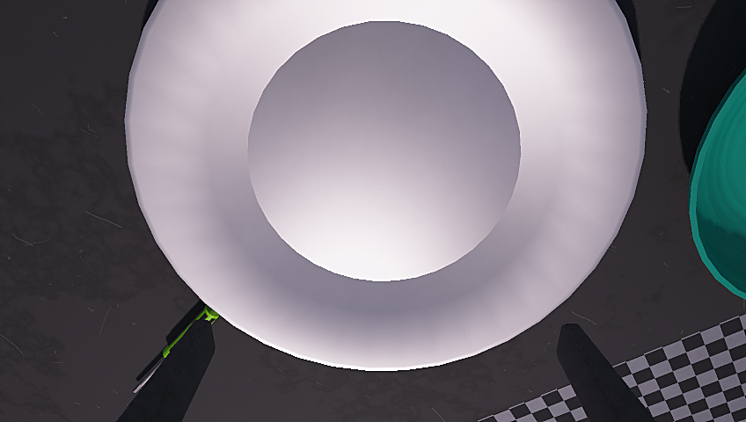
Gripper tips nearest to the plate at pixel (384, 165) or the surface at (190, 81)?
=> the plate at pixel (384, 165)
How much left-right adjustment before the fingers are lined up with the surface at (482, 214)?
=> right 5.8 cm
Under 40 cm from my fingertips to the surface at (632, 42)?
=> yes
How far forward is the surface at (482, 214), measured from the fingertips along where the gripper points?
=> 13.1 cm
